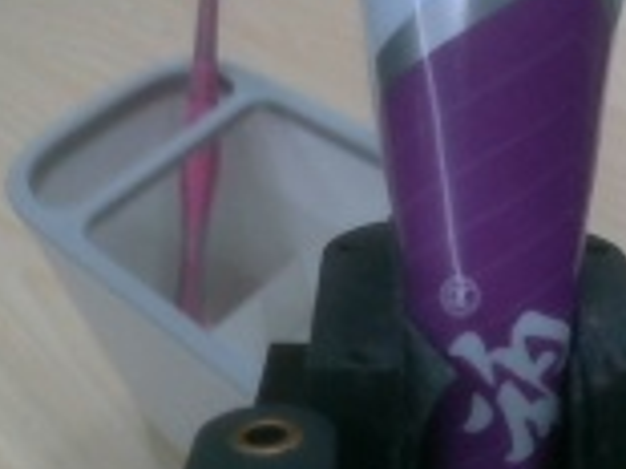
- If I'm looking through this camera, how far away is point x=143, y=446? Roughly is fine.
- 31 centimeters
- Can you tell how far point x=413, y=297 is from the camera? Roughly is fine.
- 8 centimeters
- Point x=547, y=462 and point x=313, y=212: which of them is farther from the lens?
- point x=313, y=212
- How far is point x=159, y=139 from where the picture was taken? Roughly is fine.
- 28 centimeters
